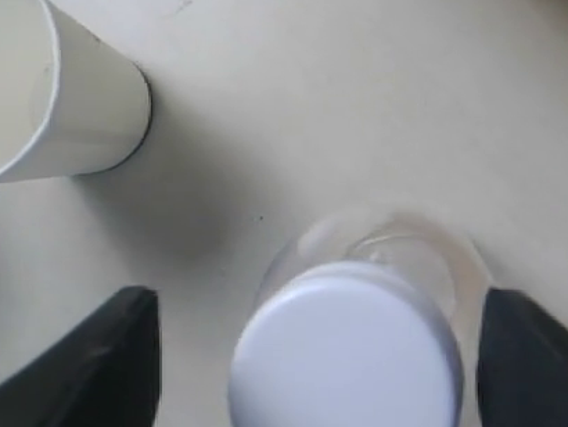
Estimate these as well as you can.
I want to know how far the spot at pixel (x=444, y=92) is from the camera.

Depth: 25.6 cm.

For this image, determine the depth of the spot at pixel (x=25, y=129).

That's 30.0 cm.

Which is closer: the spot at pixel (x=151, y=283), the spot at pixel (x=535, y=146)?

Going with the spot at pixel (x=535, y=146).

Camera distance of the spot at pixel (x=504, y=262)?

It's about 25.1 cm away.

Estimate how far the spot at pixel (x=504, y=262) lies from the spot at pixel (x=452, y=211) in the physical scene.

It's about 2.7 cm.

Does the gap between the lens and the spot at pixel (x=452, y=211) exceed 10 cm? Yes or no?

Yes.

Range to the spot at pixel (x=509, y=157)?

Roughly 25.0 cm from the viewpoint.

